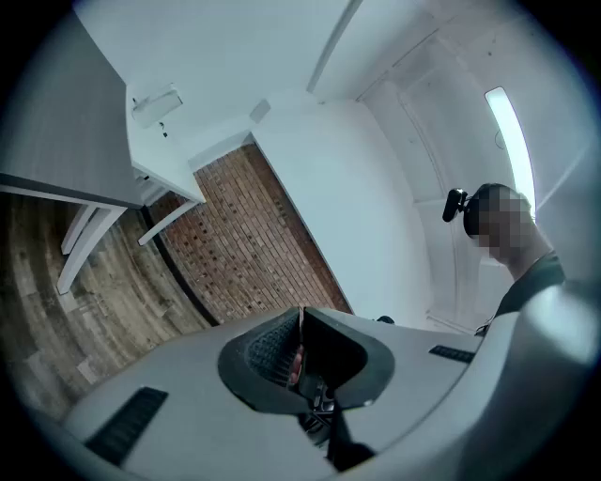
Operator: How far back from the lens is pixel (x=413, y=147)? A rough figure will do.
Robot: approximately 4 ft
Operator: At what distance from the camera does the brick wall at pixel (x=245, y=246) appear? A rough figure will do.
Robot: approximately 4 ft
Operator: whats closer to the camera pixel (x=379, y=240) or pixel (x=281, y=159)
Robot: pixel (x=281, y=159)
